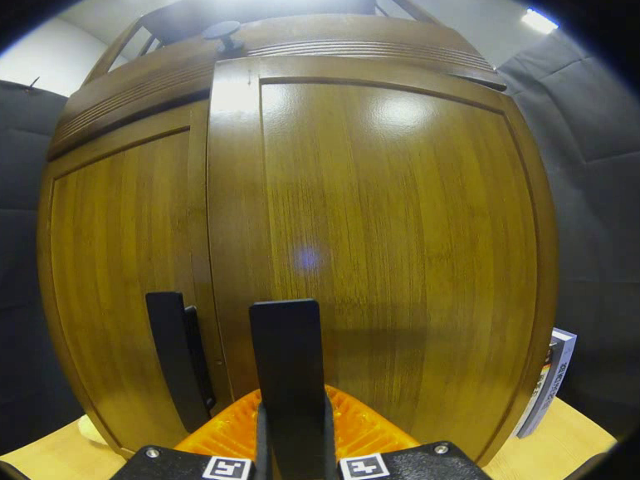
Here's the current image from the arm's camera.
(1) So how far is pixel x=294, y=297 from pixel x=508, y=164? Report lengths in millimeters. No need to be exact.
Solution: 225 mm
(2) Report the depth value at pixel x=390, y=249. Report lengths in millimeters. No need to be exact.
Solution: 180 mm
(3) I'd like the distance from the camera to pixel x=508, y=164. Report lengths in millimeters. No need to be exact.
Solution: 187 mm
(4) how far is pixel x=393, y=115 from pixel x=334, y=154 in real life
Report lengths in millimeters. No need to be exact.
Solution: 72 mm
